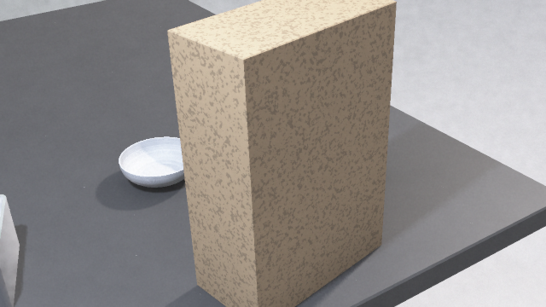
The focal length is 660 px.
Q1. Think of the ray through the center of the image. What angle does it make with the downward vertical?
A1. 60 deg

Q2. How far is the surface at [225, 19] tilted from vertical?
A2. 90 deg

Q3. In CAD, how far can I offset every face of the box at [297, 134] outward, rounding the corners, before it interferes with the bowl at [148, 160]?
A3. 14.1 centimetres

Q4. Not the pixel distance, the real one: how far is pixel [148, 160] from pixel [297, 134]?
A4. 35.7 centimetres

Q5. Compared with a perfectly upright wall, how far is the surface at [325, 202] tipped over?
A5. 0 deg

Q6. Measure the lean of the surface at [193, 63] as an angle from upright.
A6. 0 deg

